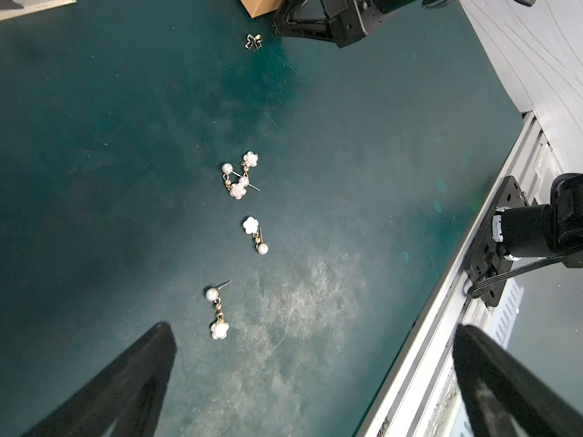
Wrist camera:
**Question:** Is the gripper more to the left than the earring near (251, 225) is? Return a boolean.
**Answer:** False

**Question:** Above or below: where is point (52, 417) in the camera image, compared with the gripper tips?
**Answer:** Below

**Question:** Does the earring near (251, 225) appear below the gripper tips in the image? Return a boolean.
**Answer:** False

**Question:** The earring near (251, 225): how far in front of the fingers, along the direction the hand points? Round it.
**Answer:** About 5 inches

